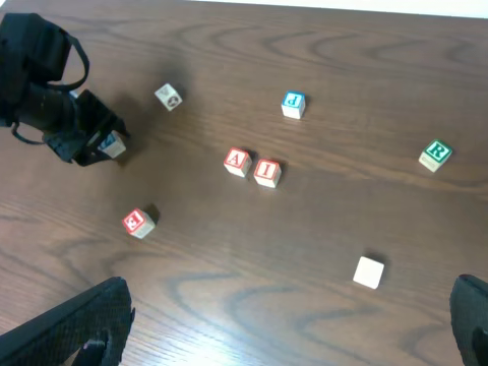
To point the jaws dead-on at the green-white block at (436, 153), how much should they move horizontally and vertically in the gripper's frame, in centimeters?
Move 21 centimeters right and 9 centimeters down.
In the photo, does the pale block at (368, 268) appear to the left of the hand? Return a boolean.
False
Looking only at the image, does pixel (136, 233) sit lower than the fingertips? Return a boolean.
False.
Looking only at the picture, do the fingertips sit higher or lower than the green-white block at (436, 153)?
The fingertips are lower in the picture.
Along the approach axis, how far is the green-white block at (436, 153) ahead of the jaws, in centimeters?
I'd say 37 centimeters.
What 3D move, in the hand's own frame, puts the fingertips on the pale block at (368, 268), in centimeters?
It's 10 centimeters right, 20 centimeters down and 26 centimeters forward.
